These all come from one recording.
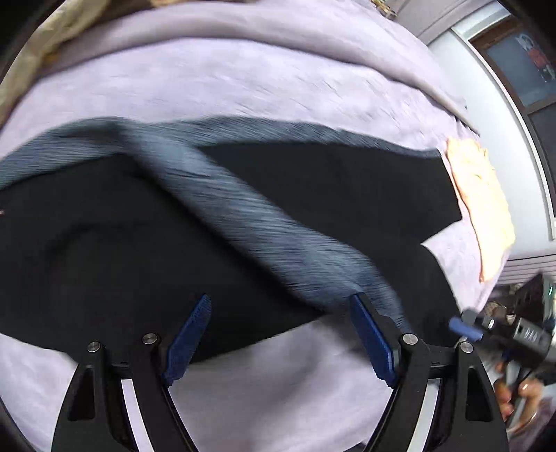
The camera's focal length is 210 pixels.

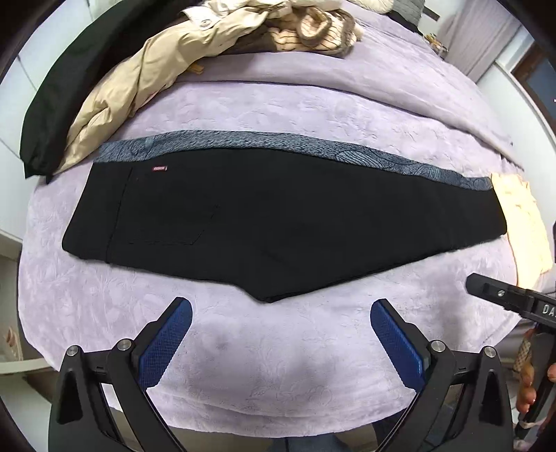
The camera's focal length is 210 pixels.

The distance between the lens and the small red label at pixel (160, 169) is 0.244 metres.
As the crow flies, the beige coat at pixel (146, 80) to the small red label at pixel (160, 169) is 0.174 metres.
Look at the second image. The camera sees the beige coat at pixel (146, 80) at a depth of 0.227 metres.
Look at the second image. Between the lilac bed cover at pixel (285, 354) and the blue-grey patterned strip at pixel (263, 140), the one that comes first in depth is the lilac bed cover.
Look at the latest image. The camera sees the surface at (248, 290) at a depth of 0.223 metres.
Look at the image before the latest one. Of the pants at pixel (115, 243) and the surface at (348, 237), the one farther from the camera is the surface at (348, 237).
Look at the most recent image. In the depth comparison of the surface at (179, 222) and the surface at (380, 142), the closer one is the surface at (179, 222).
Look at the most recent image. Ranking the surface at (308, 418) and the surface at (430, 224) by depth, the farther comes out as the surface at (430, 224).
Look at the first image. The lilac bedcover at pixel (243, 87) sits 0.186 metres from the camera.
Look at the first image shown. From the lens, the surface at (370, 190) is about 0.208 metres away.
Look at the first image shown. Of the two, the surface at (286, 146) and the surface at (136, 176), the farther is the surface at (286, 146).
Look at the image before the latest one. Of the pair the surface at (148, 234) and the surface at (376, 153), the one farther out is the surface at (376, 153).
